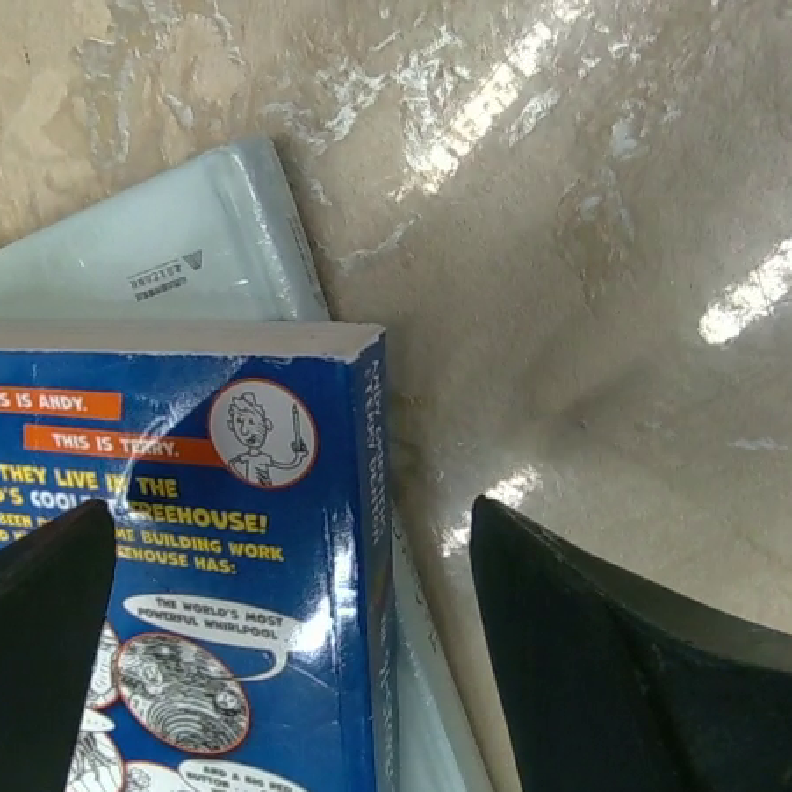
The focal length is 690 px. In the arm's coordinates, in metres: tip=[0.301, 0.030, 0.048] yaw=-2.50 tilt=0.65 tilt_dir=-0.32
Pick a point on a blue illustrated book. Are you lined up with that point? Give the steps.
Blue illustrated book: pixel (160, 527)
Going straight down, the gripper lands at: (290, 515)
Offset right in the picture ≈ -0.028 m
Offset up in the picture ≈ -0.005 m
Picture right, in the arm's axes = (cos(yaw), sin(yaw)) = (cos(-2.50), sin(-2.50)) = (-0.801, -0.598)
Picture up, in the arm's axes = (-sin(yaw), cos(yaw)) = (0.598, -0.801)
Move = offset right · picture right + offset up · picture up = -0.028 · (-0.801, -0.598) + (-0.005) · (0.598, -0.801) = (0.019, 0.021) m
Goal = tip + move = (0.301, 0.030) + (0.019, 0.021) = (0.320, 0.051) m
Distance to move = √(0.019² + 0.021²) = 0.028 m
Lined up (within 0.02 m)? 0.028 ≥ 0.02, so no
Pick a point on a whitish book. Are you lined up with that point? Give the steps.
Whitish book: pixel (160, 246)
Going straight down, the gripper lands at: (290, 515)
Offset right in the picture ≈ -0.039 m
Offset up in the picture ≈ 0.054 m
Picture right, in the arm's axes = (cos(yaw), sin(yaw)) = (cos(-2.50), sin(-2.50)) = (-0.801, -0.598)
Picture up, in the arm's axes = (-sin(yaw), cos(yaw)) = (0.598, -0.801)
Move = offset right · picture right + offset up · picture up = -0.039 · (-0.801, -0.598) + 0.054 · (0.598, -0.801) = (0.064, -0.020) m
Goal = tip + move = (0.301, 0.030) + (0.064, -0.020) = (0.365, 0.010) m
Distance to move = √(0.064² + (-0.020)²) = 0.067 m
Lined up (within 0.02 m)? 0.067 ≥ 0.02, so no
